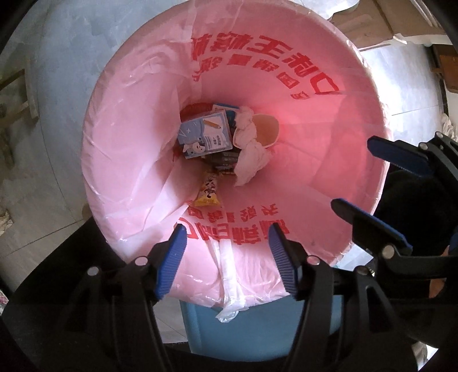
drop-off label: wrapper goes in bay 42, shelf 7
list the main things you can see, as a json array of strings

["plastic bag with printed characters", "bin", "small carton", "crumpled tissue", "cup", "wrapper", "tiled floor"]

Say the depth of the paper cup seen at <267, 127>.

It's about 279 millimetres away.

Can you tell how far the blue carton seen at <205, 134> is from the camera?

268 millimetres or so.

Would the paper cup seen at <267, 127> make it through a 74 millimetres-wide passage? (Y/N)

Y

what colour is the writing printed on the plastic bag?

red

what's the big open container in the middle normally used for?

holding rubbish

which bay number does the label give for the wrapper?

bay 42

